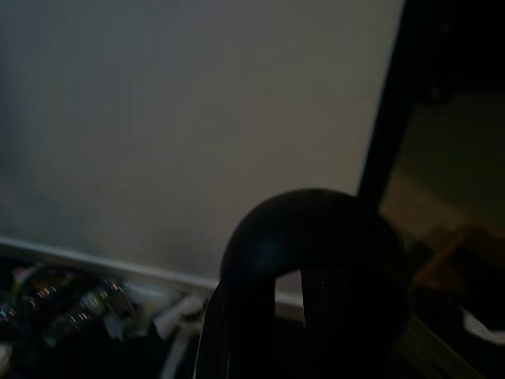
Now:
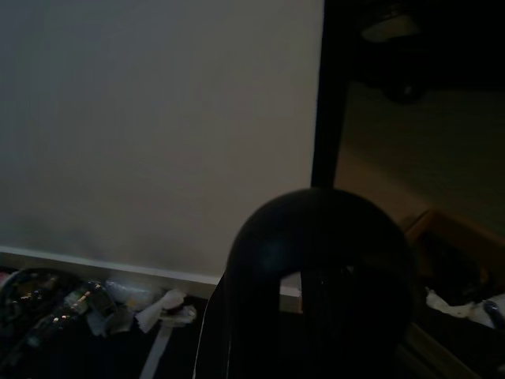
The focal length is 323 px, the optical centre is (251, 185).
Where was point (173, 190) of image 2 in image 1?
[200, 197]
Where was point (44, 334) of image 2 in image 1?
[61, 333]
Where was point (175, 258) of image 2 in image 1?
[196, 264]
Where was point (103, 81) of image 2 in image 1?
[134, 81]
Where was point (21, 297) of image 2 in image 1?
[37, 293]
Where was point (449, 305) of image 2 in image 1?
[488, 329]
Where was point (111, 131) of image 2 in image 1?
[139, 134]
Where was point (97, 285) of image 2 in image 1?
[114, 286]
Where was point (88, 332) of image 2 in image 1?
[105, 333]
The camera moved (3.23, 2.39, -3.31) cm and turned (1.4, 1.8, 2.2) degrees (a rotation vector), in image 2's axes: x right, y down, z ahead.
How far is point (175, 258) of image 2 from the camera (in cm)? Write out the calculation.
Same point in image 1: (196, 264)
Lens distortion: small
With the camera's turn undone = (196, 264) rotated by (-1.4, -1.8, -2.2) degrees = (188, 275)
Parallax in y = 275 - 258 = 17 px
Pixels from centre = 275 - 185 = 90 px
Depth = (focal length · move down - pixels from centre · move ahead) / parallax = (323 · 2.39 - 90 · (-3.31)) / 17 = (771.97 - (-297.9)) / 17 = 1069.87 / 17 = 62.9 cm
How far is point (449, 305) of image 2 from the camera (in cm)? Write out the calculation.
Same point in image 1: (488, 329)
Lens distortion: small
With the camera's turn undone = (488, 329) rotated by (-1.4, -1.8, -2.2) degrees = (481, 326)
Parallax in x = 481 - 449 = 32 px
Pixels from centre = 481 - 251 = 230 px
Depth = (focal length · move right - pixels from centre · move ahead) / parallax = (323 · 3.23 - 230 · (-3.31)) / 32 = (1043.29 - (-761.3)) / 32 = 1804.59 / 32 = 56.4 cm
